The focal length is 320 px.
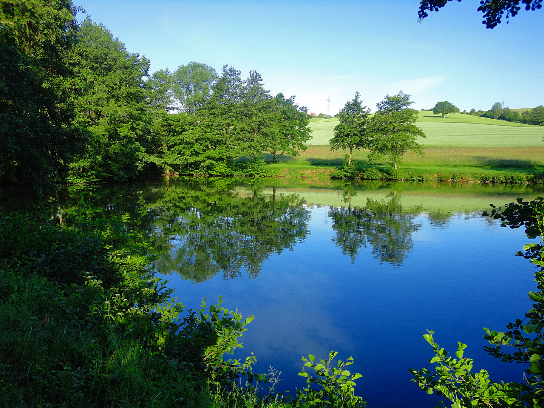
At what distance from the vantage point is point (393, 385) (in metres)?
5.30

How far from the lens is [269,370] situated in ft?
18.0

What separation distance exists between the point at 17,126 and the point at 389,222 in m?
17.2

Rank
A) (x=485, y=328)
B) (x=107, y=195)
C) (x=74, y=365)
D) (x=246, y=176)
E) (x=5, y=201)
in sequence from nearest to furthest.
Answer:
(x=485, y=328) → (x=74, y=365) → (x=5, y=201) → (x=107, y=195) → (x=246, y=176)

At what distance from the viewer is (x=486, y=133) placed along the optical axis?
2672 inches

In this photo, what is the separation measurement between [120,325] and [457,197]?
3051cm

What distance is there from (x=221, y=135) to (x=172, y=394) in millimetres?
47760

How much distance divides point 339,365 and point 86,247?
6.00m

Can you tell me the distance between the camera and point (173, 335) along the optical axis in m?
4.25

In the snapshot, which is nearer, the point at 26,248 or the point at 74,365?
the point at 74,365

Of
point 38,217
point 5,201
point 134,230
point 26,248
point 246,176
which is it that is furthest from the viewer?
point 246,176

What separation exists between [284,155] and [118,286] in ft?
196

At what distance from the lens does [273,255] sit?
12.1 m

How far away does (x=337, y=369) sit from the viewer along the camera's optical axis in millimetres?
3432

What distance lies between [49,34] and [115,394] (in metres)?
15.0

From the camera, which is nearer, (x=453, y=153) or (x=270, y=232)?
(x=270, y=232)

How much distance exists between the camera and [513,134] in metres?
63.2

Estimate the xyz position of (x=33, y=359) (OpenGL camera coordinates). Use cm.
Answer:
(-246, -160, -326)

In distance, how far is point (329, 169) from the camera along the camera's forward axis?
48906mm

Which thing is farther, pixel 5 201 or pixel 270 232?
pixel 5 201

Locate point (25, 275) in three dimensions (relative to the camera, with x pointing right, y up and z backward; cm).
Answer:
(-435, -125, -555)

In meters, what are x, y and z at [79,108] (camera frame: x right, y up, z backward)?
(-17.35, 8.55, -28.39)

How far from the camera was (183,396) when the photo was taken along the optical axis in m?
3.18
